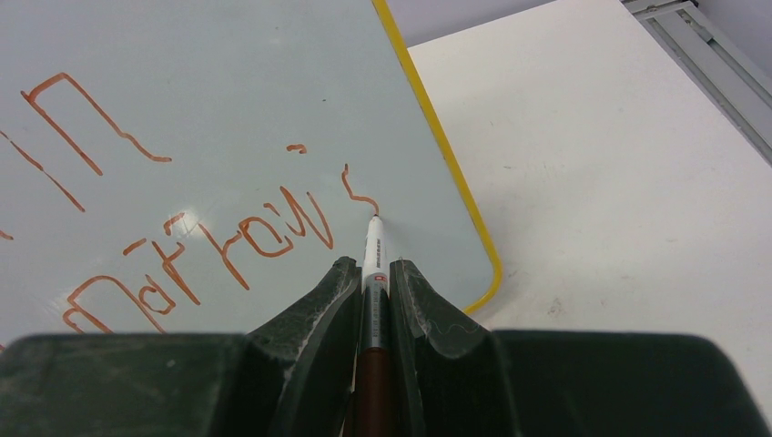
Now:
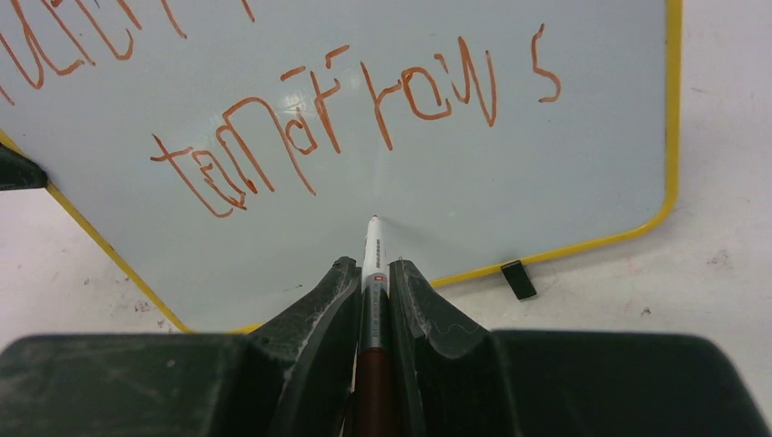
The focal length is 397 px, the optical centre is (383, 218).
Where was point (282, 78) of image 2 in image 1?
[125, 252]
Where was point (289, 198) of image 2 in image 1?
hidden
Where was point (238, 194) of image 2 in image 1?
hidden
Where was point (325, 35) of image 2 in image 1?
[158, 208]
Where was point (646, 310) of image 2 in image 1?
hidden
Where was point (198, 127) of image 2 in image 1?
[43, 314]
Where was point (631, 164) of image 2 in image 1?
[458, 250]
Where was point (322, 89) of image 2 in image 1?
[168, 253]
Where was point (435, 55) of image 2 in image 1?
[264, 205]
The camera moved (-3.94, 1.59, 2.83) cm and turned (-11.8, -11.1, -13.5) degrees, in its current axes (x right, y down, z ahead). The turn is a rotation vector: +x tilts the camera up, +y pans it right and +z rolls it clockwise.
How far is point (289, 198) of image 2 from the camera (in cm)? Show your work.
In image 1: hidden, so can't triangulate
Depth by eye ≈ 23.7 cm
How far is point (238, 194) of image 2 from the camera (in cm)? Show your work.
In image 1: hidden, so can't triangulate
Depth by eye ≈ 23.7 cm
